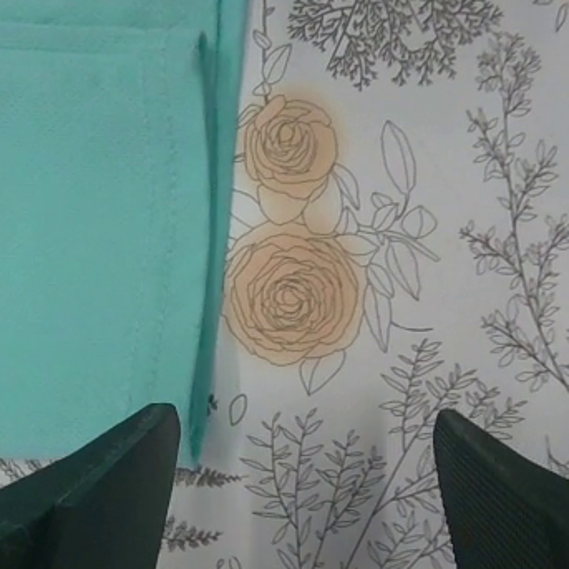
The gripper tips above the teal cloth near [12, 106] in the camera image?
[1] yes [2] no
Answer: 2
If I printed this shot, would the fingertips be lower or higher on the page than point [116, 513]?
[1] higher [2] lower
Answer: 1
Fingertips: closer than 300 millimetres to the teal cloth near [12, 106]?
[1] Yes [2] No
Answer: 1
